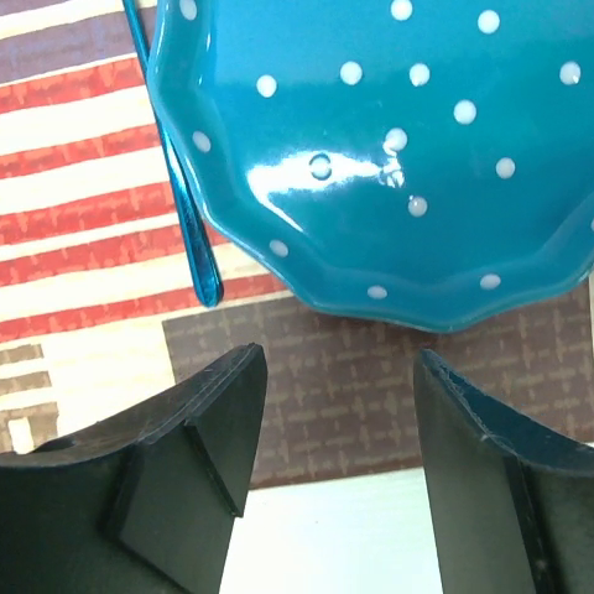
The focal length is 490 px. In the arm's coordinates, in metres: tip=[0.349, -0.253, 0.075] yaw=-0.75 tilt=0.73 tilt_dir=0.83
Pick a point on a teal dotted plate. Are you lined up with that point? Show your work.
Teal dotted plate: at (432, 163)
Spot straight below the gripper: (340, 316)
Offset right in the picture ≈ 0.036 m
Offset up in the picture ≈ 0.062 m
Picture right, in the arm's axes = (cos(yaw), sin(yaw)) = (cos(-0.75), sin(-0.75)) = (0.732, -0.682)
Picture up, in the arm's axes = (-sin(yaw), cos(yaw)) = (0.682, 0.732)
Move = offset right × picture right + offset up × picture up = 0.036 × (0.732, -0.682) + 0.062 × (0.682, 0.732) = (0.069, 0.021) m
Goal = tip + move = (0.349, -0.253) + (0.069, 0.021) = (0.418, -0.232) m
Length of the move = √(0.069² + 0.021²) = 0.072 m
Lined up (within 0.02 m)? 0.072 ≥ 0.02, so no
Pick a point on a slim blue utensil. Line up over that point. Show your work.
Slim blue utensil: at (203, 269)
Spot straight below the gripper: (340, 316)
Offset right in the picture ≈ -0.057 m
Offset up in the picture ≈ 0.020 m
Picture right, in the arm's axes = (cos(yaw), sin(yaw)) = (cos(-0.75), sin(-0.75)) = (0.732, -0.682)
Picture up, in the arm's axes = (-sin(yaw), cos(yaw)) = (0.682, 0.732)
Move = offset right × picture right + offset up × picture up = -0.057 × (0.732, -0.682) + 0.020 × (0.682, 0.732) = (-0.028, 0.054) m
Goal = tip + move = (0.349, -0.253) + (-0.028, 0.054) = (0.321, -0.199) m
Length of the move = √((-0.028)² + 0.054²) = 0.061 m
Lined up before moving (within 0.02 m)? 0.061 ≥ 0.02, so no
